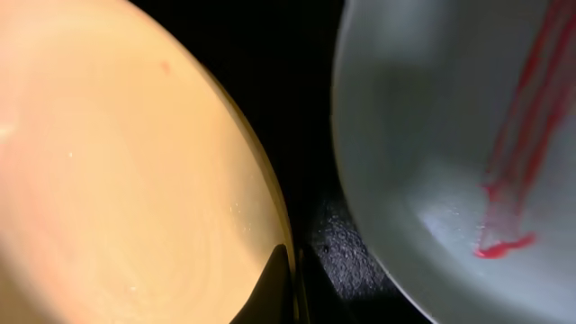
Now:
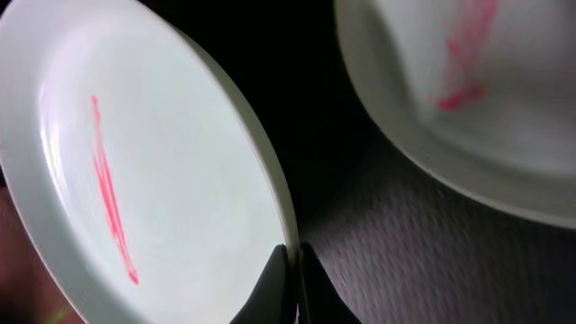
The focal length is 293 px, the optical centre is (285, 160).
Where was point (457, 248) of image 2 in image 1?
out of view
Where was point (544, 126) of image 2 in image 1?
out of view
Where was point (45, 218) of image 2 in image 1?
out of view
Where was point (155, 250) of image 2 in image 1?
out of view
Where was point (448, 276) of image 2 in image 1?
out of view
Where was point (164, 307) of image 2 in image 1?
out of view
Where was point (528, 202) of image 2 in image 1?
out of view
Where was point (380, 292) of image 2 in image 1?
out of view
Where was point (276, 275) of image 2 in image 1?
on the gripper
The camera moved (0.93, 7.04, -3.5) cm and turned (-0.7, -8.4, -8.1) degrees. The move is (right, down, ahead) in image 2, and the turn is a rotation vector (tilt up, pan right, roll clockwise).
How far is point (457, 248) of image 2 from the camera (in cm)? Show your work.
In image 1: out of view, so can't triangulate
Estimated depth ≈ 14.4 cm
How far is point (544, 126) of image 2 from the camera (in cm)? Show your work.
In image 1: out of view, so can't triangulate
Estimated depth ≈ 11.8 cm
